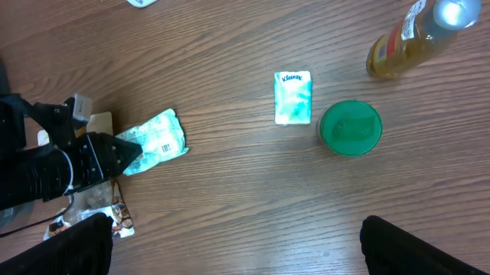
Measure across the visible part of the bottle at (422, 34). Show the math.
Physical span ≈ 4.8 cm
Endpoints: (406, 15), (438, 54)
Apparent span = √((438 - 406)² + (54 - 15)²) = 50 px
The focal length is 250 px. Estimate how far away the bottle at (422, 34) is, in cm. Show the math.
Depth = focal length × physical span / apparent span = 250 × 4.8 / 50 = 24.0 cm
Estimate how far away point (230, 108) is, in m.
0.399
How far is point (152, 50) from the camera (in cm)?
42.2
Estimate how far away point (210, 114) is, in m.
0.407
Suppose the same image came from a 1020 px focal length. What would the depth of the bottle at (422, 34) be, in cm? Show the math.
Depth = focal length × physical span / apparent span = 1020 × 4.8 / 50 = 97.9 cm
